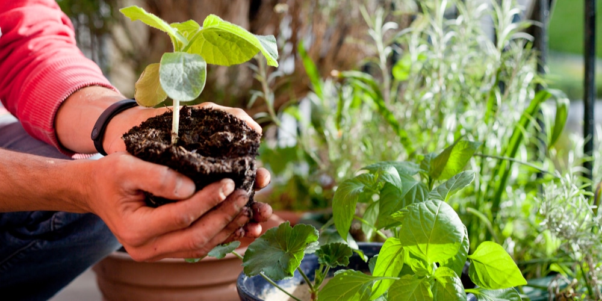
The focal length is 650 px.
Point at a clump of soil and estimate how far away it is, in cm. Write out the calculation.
Location: (198, 147)
Edges: (123, 138), (256, 155)
Size in pixels = √((256 - 123)² + (155 - 138)²) = 134 px
Physical size ≈ 10.0 cm
Depth = focal length · physical size / size in pixels = 650 · 10.0 / 134 = 48.5 cm
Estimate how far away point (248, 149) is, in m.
0.478
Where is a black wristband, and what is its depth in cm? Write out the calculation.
Location: (105, 121)
Edges: (94, 146), (124, 99)
Size in pixels = √((124 - 94)² + (146 - 99)²) = 56 px
Physical size ≈ 5.1 cm
Depth = focal length · physical size / size in pixels = 650 · 5.1 / 56 = 59.2 cm
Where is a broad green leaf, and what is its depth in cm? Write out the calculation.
Location: (231, 43)
Edges: (190, 41), (277, 52)
Size in pixels = √((277 - 190)² + (52 - 41)²) = 88 px
Physical size ≈ 6.8 cm
Depth = focal length · physical size / size in pixels = 650 · 6.8 / 88 = 50.2 cm
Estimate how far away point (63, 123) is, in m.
0.670
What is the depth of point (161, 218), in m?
0.452
